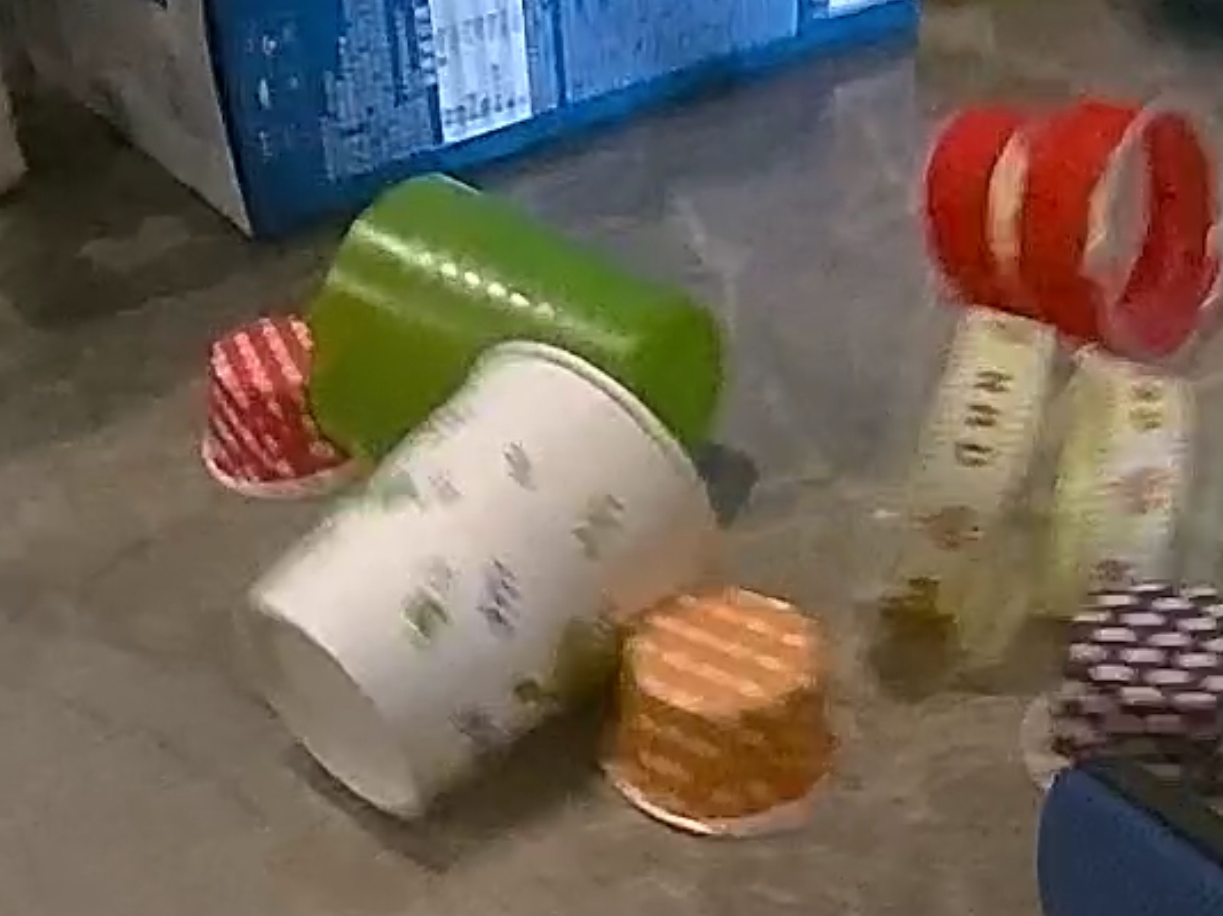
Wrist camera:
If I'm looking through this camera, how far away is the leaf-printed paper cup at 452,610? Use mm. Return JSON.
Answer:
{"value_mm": 320}
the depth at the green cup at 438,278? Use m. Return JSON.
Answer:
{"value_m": 0.405}
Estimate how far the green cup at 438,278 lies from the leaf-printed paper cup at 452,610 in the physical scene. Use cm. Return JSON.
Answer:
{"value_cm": 10.8}
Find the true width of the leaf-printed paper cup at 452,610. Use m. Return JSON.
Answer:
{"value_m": 0.062}
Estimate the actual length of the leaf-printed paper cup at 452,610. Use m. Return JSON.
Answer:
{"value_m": 0.097}
